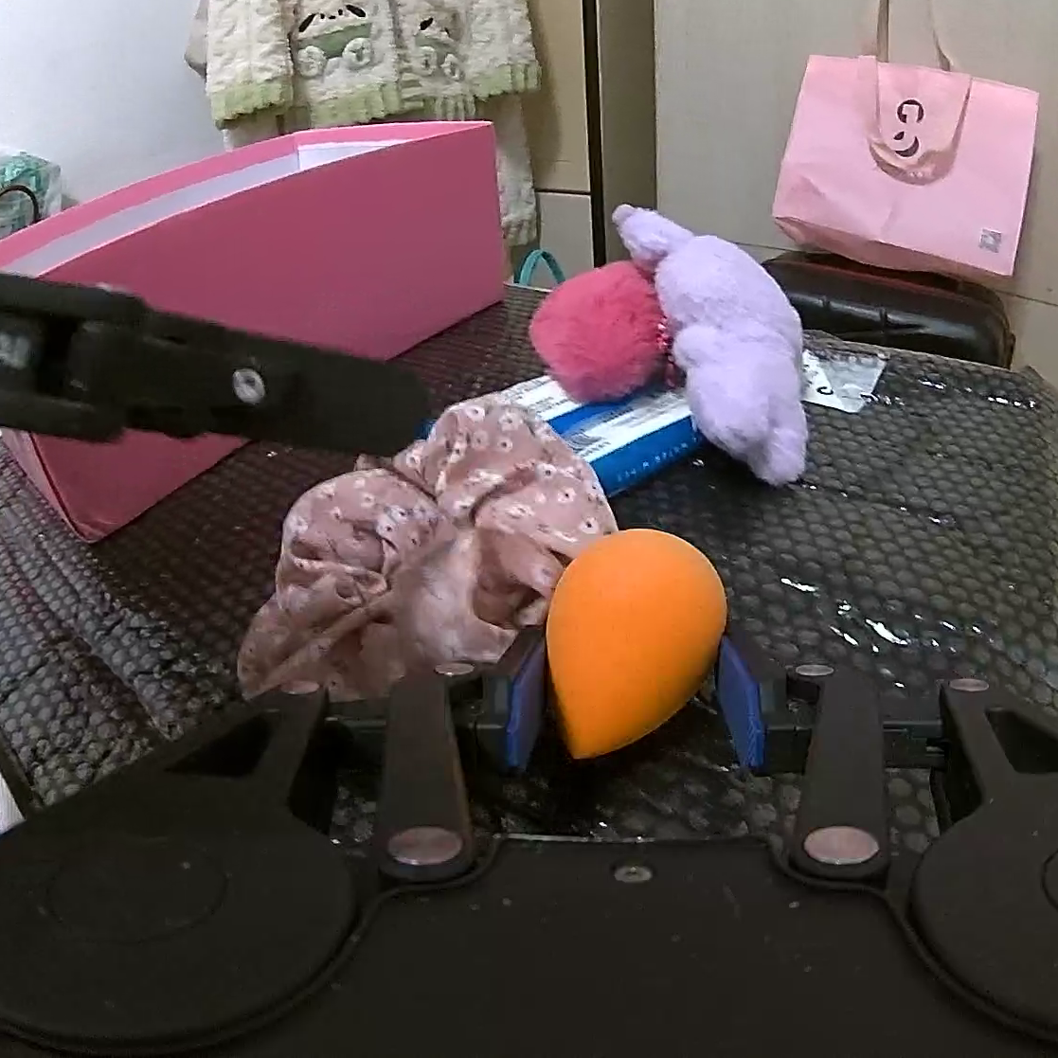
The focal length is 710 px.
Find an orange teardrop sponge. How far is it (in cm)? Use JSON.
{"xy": [638, 606], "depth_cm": 13.1}
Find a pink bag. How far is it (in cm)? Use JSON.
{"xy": [906, 166], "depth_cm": 75.6}
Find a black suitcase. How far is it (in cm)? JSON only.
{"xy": [917, 312], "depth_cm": 77.1}
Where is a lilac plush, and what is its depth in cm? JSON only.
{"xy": [738, 341], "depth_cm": 24.3}
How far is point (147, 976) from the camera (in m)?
0.033
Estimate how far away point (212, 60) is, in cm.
72.9
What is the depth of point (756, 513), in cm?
23.9
